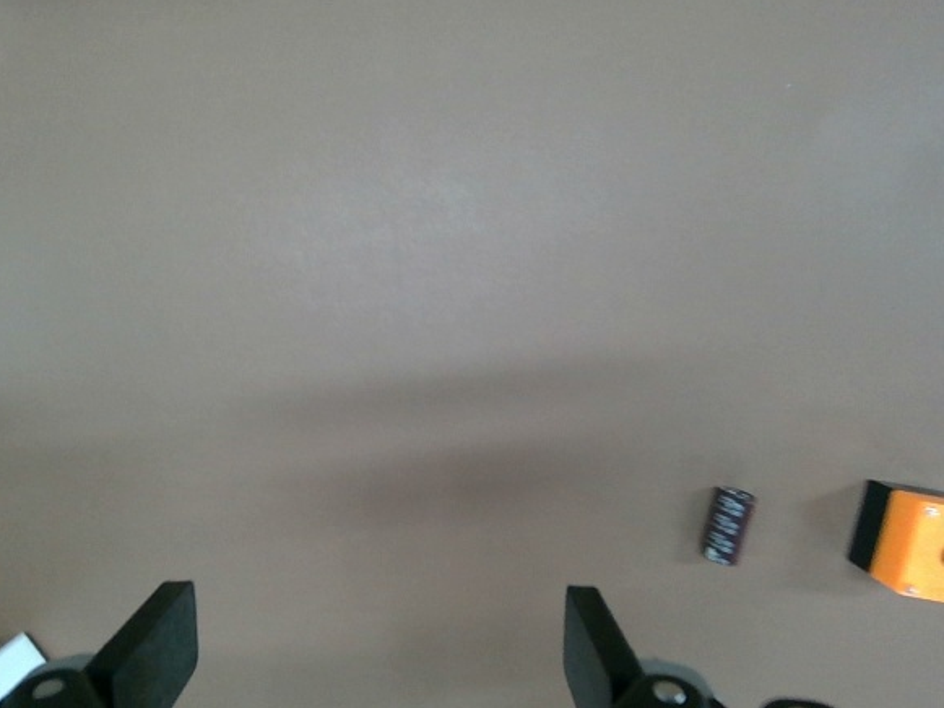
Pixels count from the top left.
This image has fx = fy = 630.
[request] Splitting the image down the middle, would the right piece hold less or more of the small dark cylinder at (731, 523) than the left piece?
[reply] more
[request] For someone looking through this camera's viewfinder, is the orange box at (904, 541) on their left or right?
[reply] right
